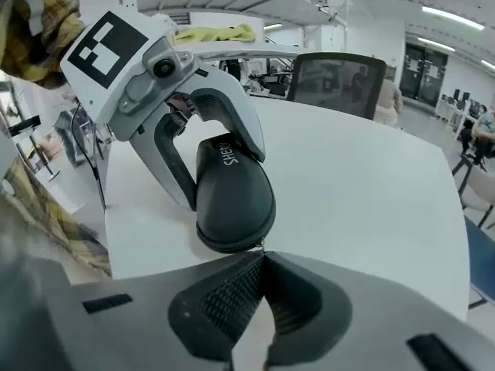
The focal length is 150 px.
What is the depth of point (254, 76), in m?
1.302
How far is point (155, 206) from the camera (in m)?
0.177
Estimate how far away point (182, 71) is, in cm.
10.2
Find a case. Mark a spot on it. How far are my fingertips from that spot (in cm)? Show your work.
Where the fingertips would meet: pixel (253, 249), depth ≈ 10.7 cm
Case: pixel (232, 196), depth ≈ 11.1 cm
Forward = object depth − fingertip depth = 11.1 − 10.7 = 0.4 cm
Right of the fingertips ≈ -1.6 cm
Down from the fingertips ≈ -3.9 cm
Straight-line distance = √(forward² + right² + down²) = √(0.4² + (-1.6)² + (-3.9)²) = 4.2 cm
